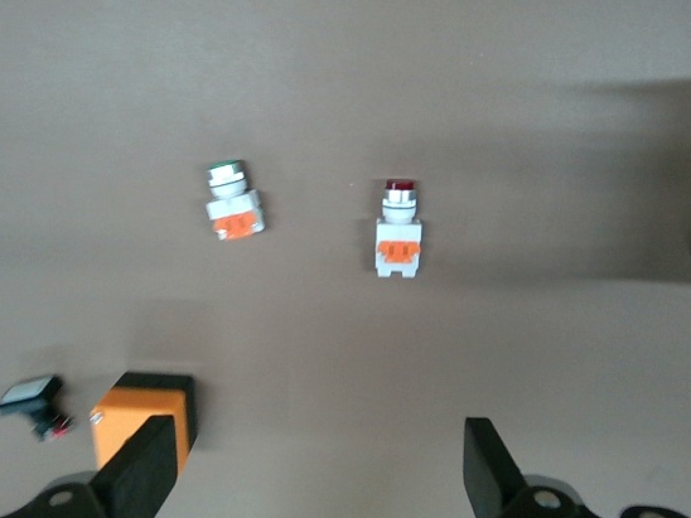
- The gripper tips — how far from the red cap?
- approx. 273 mm
